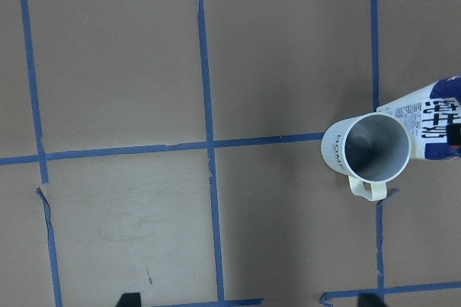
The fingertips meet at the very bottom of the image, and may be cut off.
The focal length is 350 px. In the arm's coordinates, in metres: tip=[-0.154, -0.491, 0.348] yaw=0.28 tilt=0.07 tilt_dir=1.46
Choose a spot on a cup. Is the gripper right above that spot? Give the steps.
Cup: pixel (366, 147)
Going straight down, the gripper lands at: (223, 203)
Offset right in the picture ≈ 0.205 m
Offset up in the picture ≈ 0.075 m
Picture right, in the arm's axes = (cos(yaw), sin(yaw)) = (cos(0.28), sin(0.28)) = (0.961, 0.276)
Picture up, in the arm's axes = (-sin(yaw), cos(yaw)) = (-0.276, 0.961)
Move = offset right · picture right + offset up · picture up = 0.205 · (0.961, 0.276) + 0.075 · (-0.276, 0.961) = (0.176, 0.129) m
Target = tip + move = (-0.154, -0.491) + (0.176, 0.129) = (0.022, -0.362) m
Distance to move = √(0.176² + 0.129²) = 0.218 m
Lined up (within 0.02 m)? 0.218 ≥ 0.02, so no
